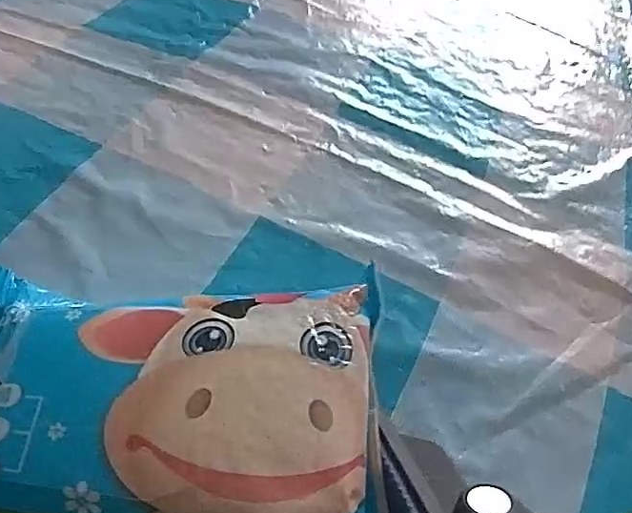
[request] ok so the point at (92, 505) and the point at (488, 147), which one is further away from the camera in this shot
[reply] the point at (488, 147)
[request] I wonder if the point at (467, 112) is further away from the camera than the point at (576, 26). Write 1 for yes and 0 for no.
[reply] 0
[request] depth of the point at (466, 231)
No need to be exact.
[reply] around 178 mm
